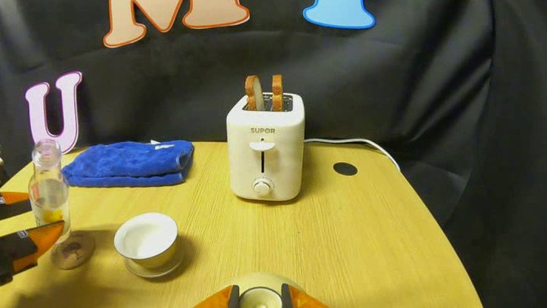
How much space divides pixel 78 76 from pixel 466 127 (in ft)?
3.679

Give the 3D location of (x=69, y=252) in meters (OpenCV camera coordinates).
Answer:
(-0.334, 0.167, 0.270)

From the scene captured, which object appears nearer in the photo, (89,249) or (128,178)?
(89,249)

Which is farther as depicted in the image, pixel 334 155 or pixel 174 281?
pixel 334 155

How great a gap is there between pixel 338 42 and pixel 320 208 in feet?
1.367

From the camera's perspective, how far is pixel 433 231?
1.145 ft

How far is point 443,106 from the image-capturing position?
20.75 inches

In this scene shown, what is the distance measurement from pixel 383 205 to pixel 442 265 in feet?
0.562

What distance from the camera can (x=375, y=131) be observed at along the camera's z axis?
0.595 metres

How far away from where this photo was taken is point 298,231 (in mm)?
361

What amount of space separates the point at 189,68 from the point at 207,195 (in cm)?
36.9

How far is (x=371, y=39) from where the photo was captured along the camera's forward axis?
1.602ft

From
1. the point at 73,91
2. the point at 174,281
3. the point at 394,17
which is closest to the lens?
the point at 174,281

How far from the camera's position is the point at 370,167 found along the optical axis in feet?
1.804

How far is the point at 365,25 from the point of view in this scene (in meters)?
0.473

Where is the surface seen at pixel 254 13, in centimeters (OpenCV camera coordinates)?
(-3.8, -37.3, 49.0)

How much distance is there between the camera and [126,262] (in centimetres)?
26.7

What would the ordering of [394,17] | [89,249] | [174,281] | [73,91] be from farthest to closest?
[73,91] > [394,17] > [89,249] > [174,281]

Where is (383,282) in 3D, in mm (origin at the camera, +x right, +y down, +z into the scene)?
(150, 186, 264)

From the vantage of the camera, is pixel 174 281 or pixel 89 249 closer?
pixel 174 281

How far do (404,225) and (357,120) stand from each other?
1.048ft

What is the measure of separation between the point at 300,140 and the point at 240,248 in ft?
0.677

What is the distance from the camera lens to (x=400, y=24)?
0.454 meters
